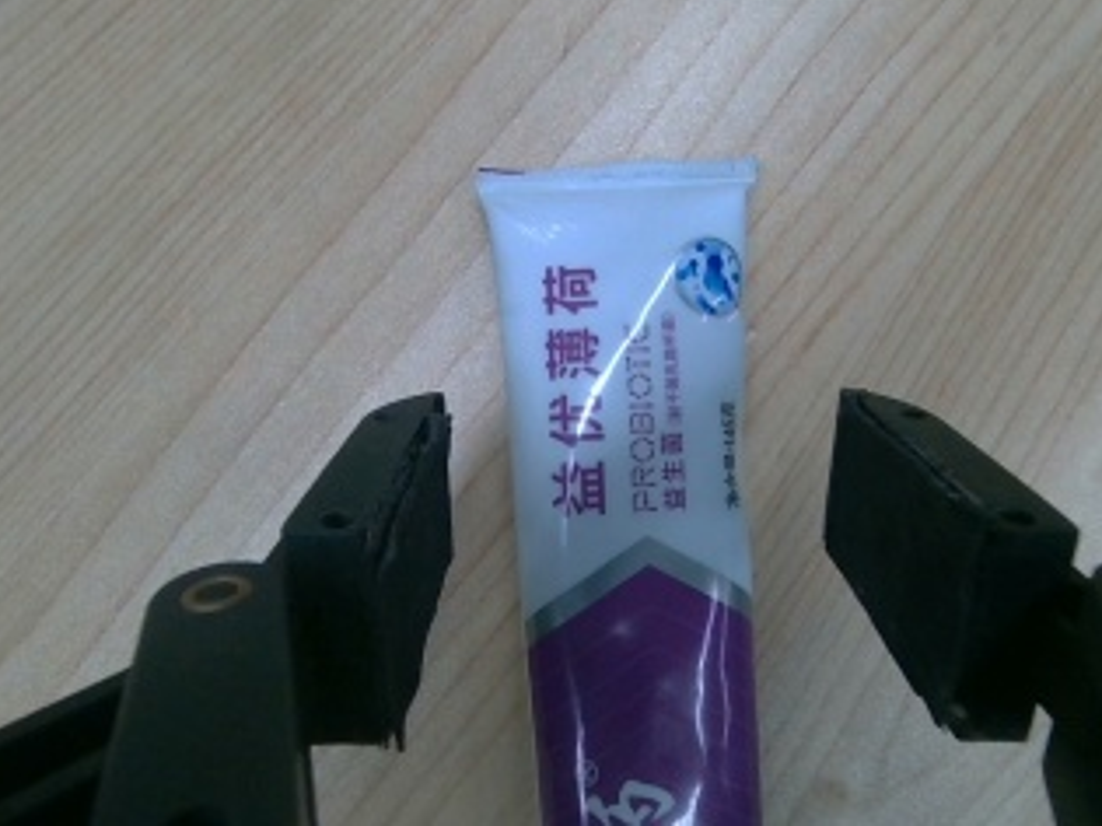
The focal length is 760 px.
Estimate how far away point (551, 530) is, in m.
0.11
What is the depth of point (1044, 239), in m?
0.13
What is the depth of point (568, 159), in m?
0.13
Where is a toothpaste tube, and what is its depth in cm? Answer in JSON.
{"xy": [634, 512], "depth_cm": 11.3}
